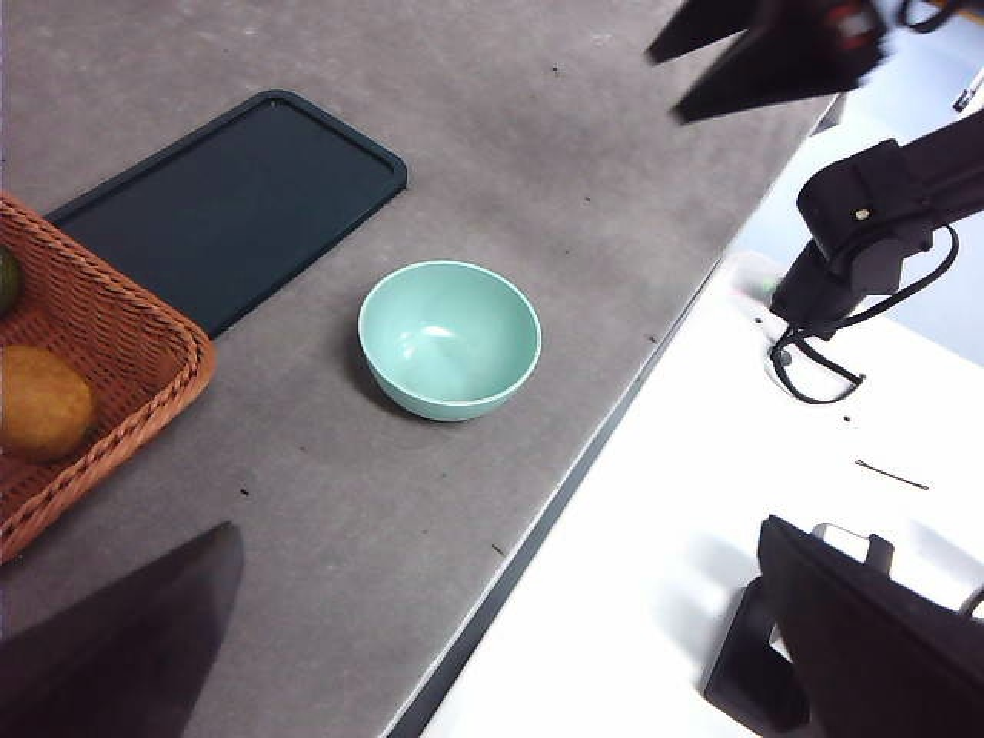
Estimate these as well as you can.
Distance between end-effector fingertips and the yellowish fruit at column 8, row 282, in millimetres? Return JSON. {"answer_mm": 443}
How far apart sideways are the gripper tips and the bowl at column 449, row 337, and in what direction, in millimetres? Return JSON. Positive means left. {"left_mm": 41}
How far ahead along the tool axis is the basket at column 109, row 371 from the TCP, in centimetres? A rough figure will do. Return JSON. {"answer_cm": 31}
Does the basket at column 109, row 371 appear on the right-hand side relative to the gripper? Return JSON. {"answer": false}
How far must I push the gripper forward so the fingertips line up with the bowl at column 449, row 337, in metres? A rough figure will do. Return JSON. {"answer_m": 0.38}
